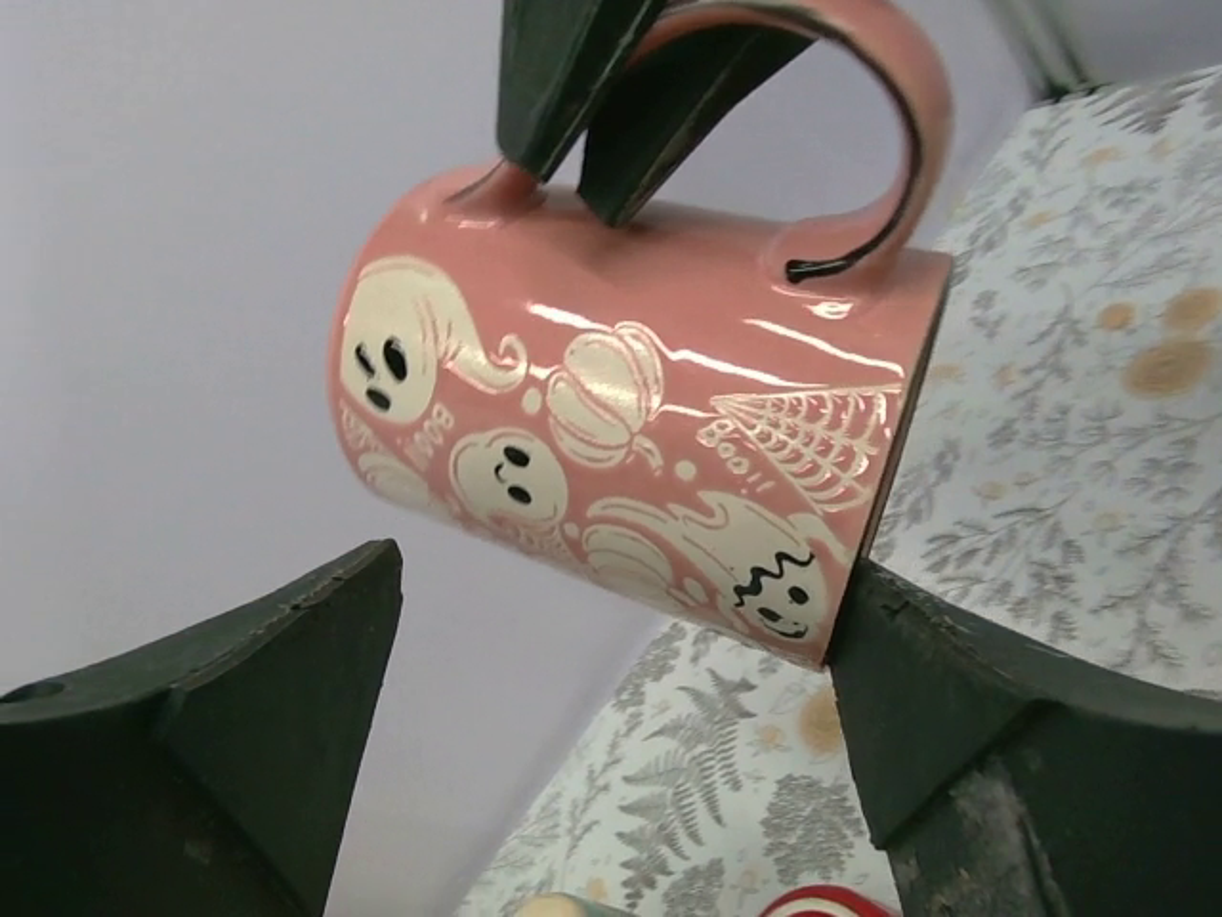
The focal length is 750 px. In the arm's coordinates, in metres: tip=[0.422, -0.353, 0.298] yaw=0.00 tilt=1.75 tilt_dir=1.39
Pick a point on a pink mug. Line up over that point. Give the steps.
Pink mug: at (669, 419)
Where the gripper would land: (604, 562)
Error right in the image ≈ 0.034 m
Error up in the image ≈ -0.008 m, ignoring height (the point only appears above the landing spot because of the viewpoint)
Image right, in the arm's axes = (cos(yaw), sin(yaw)) = (cos(0.00), sin(0.00)) = (1.000, 0.000)
Image up, in the arm's axes = (-sin(yaw), cos(yaw)) = (0.000, 1.000)
Move = error right · image right + error up · image up = 0.034 · (1.000, 0.000) + (-0.008) · (0.000, 1.000) = (0.034, -0.008) m
Goal = tip + move = (0.422, -0.353) + (0.034, -0.008) = (0.456, -0.361) m
Distance to move = √(0.034² + (-0.008)²) = 0.035 m
Lined up before moving (within 0.02 m)? 0.035 ≥ 0.02, so no
